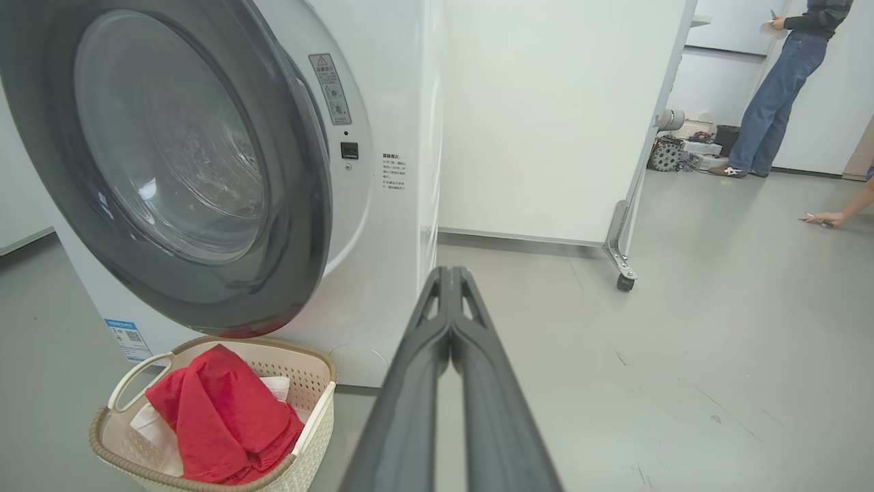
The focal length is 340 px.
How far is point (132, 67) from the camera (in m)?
0.374
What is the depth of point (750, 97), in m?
2.384
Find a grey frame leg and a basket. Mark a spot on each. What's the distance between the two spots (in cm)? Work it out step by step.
Grey frame leg: pixel (617, 257), depth ~ 98.1 cm
Basket: pixel (123, 448), depth ~ 37.8 cm
Gap in the image plane ~ 92.8 cm
Depth gap = 98.1 - 37.8 = 60.3 cm
Total distance = sqrt(gap in the image plane**2 + depth gap**2) = sqrt(92.8**2 + 60.3**2) = 110.7 cm
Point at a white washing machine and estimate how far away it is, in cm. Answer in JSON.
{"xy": [177, 79], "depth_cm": 38.4}
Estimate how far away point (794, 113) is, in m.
2.109
